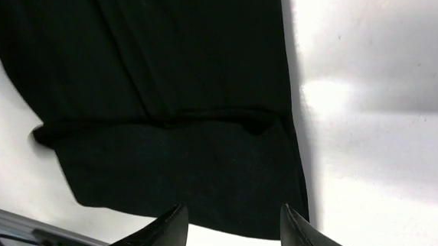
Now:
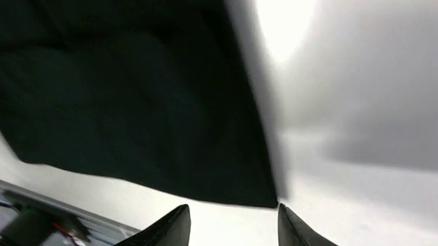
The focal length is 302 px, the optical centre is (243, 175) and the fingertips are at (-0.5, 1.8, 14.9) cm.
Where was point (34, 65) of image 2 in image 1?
[125, 135]
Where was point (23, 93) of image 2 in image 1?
[104, 153]
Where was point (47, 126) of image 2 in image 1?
[117, 177]
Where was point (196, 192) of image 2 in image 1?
[246, 229]
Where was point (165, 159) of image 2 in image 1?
[226, 205]
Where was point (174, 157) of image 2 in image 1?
[234, 204]
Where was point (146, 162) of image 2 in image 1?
[208, 207]
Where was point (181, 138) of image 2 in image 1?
[244, 191]
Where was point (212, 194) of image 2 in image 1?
[260, 230]
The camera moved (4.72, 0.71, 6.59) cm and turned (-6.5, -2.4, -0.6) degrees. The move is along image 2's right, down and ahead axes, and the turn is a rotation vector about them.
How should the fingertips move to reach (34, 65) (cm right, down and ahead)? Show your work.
Match in image 1: (125, 135)
Lens distortion: small
Corrected for the turn = (125, 135) rotated by (6.5, 2.4, 0.6) degrees = (138, 99)
Parallax in x = 138 - 34 = 104 px
Pixels from centre = 138 - 243 = -105 px
Depth = (focal length · move right - pixels from centre · move ahead) / parallax = (302 · 4.72 - (-105) · 6.59) / 104 = (1425.44 - (-691.95)) / 104 = 2117.39 / 104 = 20.4 cm
Right of the camera ≈ -14.4 cm
Down from the camera ≈ -7.6 cm
From the fingertips = (right, down, depth) - fingertips = (-14.4, -7.6, 20.4) - (-0.5, 1.8, 14.9) = (-13.9, -9.4, 5.5) cm
Would closing now pinch that exact spot? no
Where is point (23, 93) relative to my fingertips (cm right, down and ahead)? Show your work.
Match in image 1: (104, 153)
Lens distortion: small
Corrected for the turn = (104, 153) rotated by (6.5, 2.4, 0.6) degrees = (118, 117)
Parallax in x = 118 - 23 = 95 px
Pixels from centre = 118 - 243 = -125 px
Depth = (focal length · move right - pixels from centre · move ahead) / parallax = (302 · 4.72 - (-125) · 6.59) / 95 = (1425.44 - (-823.75)) / 95 = 2249.19 / 95 = 23.7 cm
Right of the camera ≈ -17.6 cm
Down from the camera ≈ -6.5 cm
From the fingertips = (right, down, depth) - fingertips = (-17.6, -6.5, 23.7) - (-0.5, 1.8, 14.9) = (-17.1, -8.3, 8.8) cm
Would closing now pinch that exact spot? no
